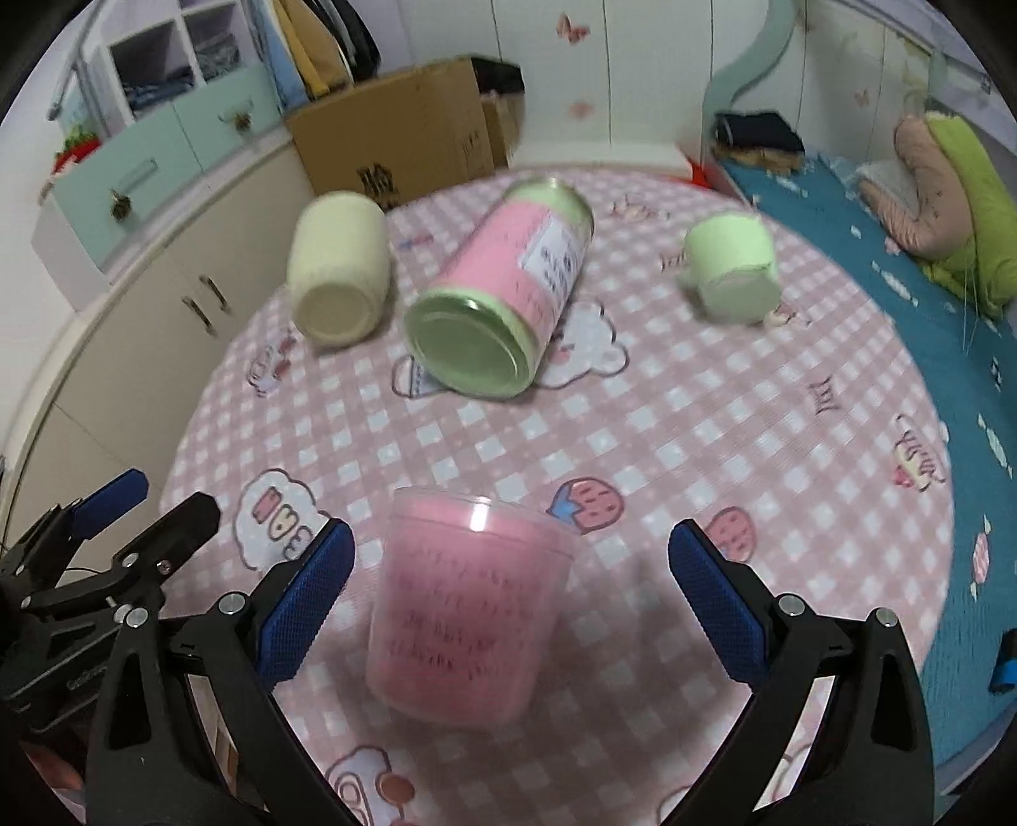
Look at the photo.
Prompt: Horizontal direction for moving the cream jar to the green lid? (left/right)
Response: Right

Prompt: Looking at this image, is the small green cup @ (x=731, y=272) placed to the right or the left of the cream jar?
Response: Right

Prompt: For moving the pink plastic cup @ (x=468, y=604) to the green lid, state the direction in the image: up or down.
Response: Up

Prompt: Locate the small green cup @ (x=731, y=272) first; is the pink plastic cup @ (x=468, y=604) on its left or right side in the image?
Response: Left

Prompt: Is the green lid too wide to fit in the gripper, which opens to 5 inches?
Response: No

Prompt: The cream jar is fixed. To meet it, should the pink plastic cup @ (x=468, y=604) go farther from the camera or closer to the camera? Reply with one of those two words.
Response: Farther

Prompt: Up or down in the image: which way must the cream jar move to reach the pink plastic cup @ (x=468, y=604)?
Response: Down

